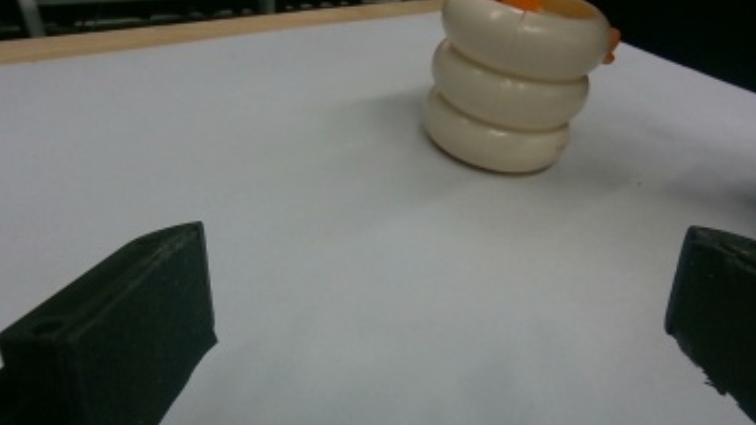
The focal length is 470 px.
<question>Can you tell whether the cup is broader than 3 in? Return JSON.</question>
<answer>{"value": true}</answer>
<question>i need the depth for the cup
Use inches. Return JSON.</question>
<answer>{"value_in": 10.1}</answer>
